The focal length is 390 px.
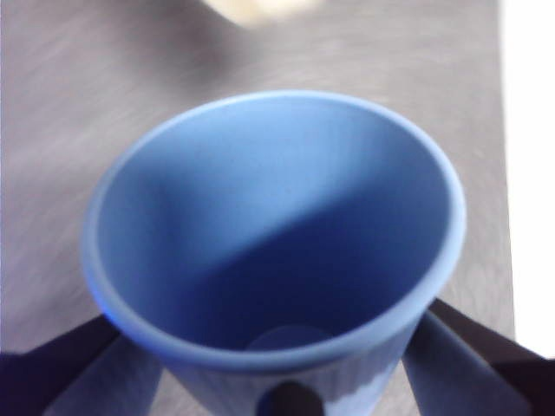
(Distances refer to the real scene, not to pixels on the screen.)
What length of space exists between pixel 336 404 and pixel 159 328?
0.041 metres

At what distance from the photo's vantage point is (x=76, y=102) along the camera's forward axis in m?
0.169

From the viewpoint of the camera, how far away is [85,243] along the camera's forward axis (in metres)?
0.066

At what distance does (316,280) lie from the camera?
131 mm

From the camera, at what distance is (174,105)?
203mm

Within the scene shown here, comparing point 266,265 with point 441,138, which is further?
point 441,138

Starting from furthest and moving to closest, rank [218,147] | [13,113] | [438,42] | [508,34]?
[508,34] > [438,42] > [13,113] > [218,147]

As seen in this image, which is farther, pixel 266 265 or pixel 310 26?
pixel 310 26

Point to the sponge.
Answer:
(256,9)

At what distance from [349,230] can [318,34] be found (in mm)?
209

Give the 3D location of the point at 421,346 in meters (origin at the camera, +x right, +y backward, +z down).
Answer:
(0.031, -0.088, 0.031)

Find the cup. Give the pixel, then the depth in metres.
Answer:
(277, 243), 0.123 metres

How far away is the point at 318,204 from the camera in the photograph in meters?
0.113

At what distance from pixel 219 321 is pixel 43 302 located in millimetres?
95

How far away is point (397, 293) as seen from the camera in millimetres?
96

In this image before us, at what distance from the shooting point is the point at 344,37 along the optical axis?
299mm

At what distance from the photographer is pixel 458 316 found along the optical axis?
8.3 cm

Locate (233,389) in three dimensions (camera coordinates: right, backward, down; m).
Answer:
(-0.008, -0.060, 0.028)

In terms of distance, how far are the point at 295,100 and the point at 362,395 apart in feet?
0.213
